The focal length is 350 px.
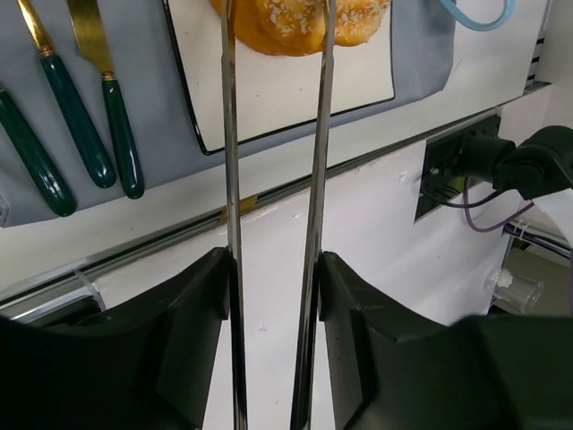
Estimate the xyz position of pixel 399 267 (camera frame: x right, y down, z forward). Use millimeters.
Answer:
(177, 77, 548)

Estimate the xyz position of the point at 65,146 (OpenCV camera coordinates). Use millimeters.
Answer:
(-140, -45, 220)

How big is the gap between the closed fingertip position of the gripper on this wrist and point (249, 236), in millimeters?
191

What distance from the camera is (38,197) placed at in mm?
219

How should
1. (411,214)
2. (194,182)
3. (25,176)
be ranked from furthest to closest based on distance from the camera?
1. (411,214)
2. (194,182)
3. (25,176)

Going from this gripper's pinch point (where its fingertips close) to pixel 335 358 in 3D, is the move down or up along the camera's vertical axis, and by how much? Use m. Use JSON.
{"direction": "down", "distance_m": 0.025}

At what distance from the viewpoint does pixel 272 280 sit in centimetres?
38.2

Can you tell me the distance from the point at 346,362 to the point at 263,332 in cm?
33.8

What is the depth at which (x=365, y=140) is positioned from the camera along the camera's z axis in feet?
1.300

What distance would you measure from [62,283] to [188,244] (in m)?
0.096

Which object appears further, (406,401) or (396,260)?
(396,260)

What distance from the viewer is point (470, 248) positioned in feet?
2.316

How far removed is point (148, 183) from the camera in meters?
0.261

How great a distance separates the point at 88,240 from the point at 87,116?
8.9 cm

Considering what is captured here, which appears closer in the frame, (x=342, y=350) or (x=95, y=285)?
(x=342, y=350)

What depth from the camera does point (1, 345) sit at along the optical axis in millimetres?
39

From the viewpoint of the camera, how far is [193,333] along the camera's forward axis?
0.102 meters

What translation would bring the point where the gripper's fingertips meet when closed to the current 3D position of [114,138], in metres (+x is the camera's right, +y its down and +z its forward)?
(-0.109, -0.070, 0.084)

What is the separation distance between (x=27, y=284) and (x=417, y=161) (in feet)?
1.431

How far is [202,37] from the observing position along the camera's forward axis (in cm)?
23.7

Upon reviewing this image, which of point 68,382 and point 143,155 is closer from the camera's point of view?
point 68,382

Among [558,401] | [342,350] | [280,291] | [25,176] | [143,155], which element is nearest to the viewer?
[558,401]

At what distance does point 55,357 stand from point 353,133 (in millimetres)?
365

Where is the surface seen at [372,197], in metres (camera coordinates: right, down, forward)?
(0.106, -0.026, 0.434)

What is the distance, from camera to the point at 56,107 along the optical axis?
0.688ft

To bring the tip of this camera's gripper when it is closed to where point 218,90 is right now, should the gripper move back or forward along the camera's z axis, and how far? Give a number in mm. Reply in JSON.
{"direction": "forward", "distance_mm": 106}

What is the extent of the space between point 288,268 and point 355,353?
32.0 centimetres
